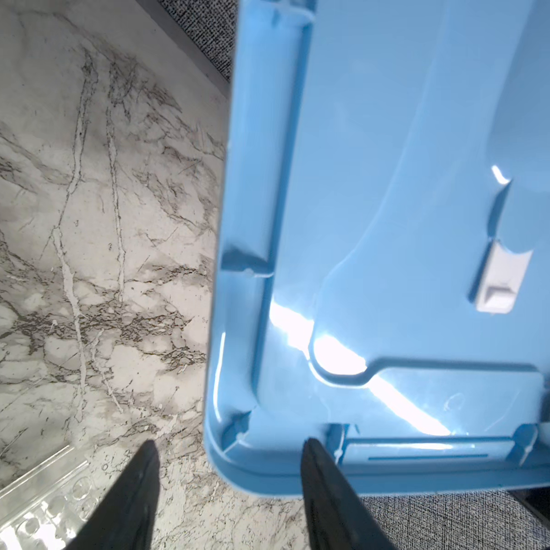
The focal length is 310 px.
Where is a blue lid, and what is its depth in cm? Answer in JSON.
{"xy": [434, 294], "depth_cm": 11.8}
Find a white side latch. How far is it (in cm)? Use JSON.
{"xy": [505, 270], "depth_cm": 11.7}
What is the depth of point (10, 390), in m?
0.23
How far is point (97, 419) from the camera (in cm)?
27.9
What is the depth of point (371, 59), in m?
0.09
